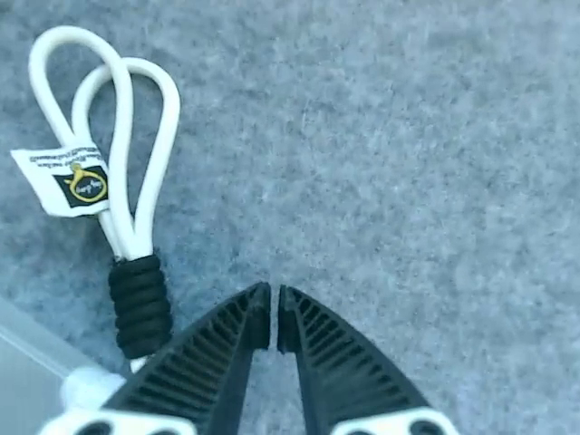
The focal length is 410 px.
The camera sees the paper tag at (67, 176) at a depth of 14.0cm.
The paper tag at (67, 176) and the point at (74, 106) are 3.1cm apart.
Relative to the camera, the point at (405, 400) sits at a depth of 8.1cm.
